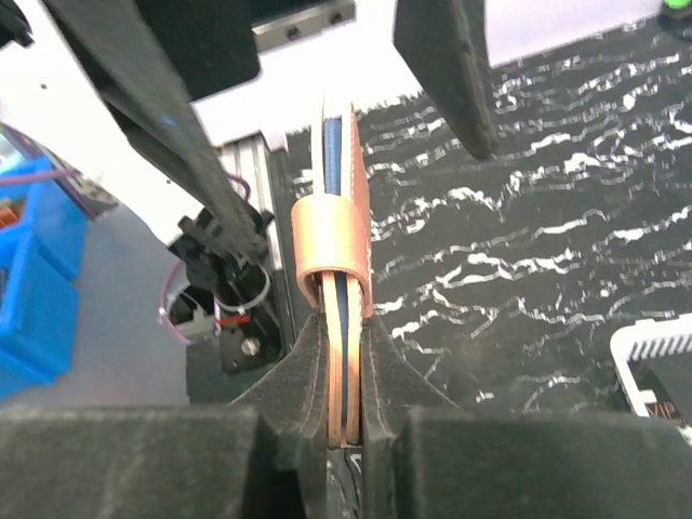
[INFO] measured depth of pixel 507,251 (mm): 518
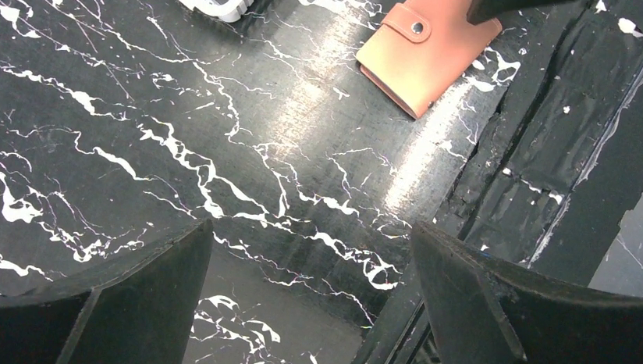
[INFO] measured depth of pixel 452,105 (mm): 313
